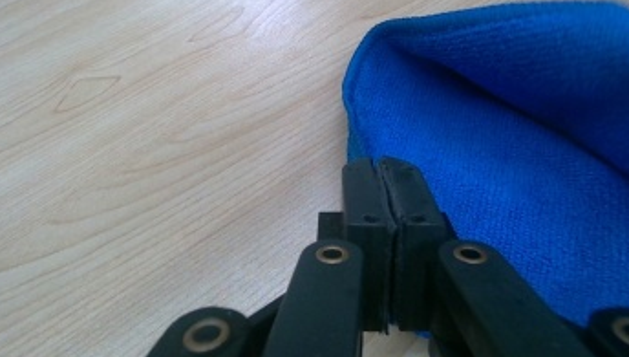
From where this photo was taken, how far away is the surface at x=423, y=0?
216 mm
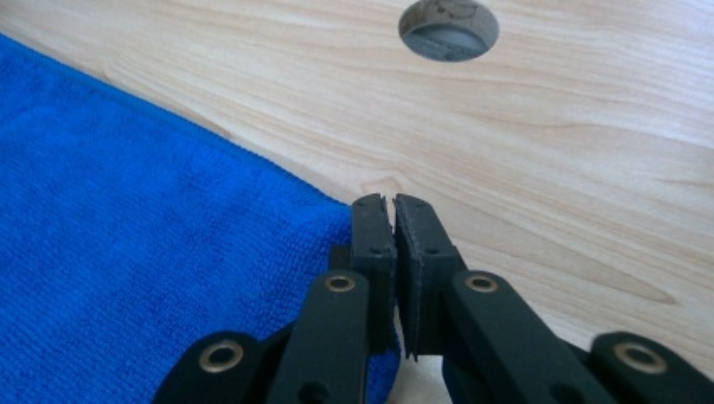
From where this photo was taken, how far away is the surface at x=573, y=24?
181 mm
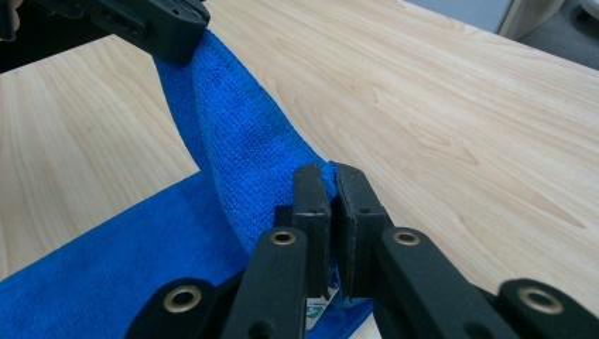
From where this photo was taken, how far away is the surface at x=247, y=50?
348 mm
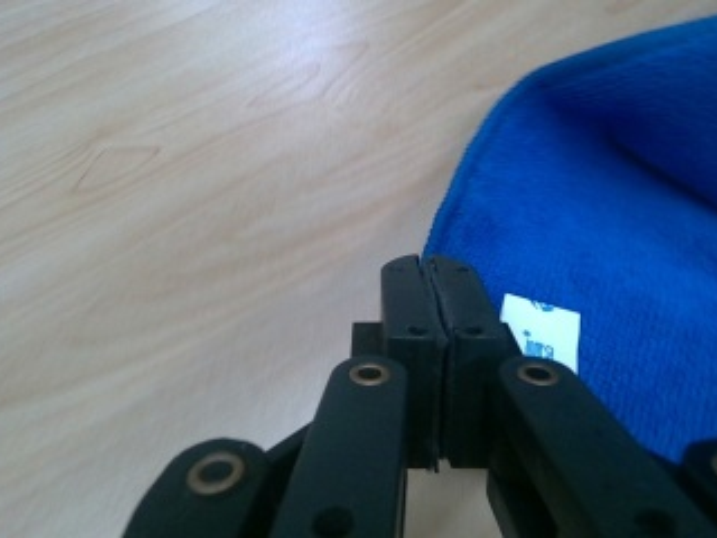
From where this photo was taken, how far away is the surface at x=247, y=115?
187 mm
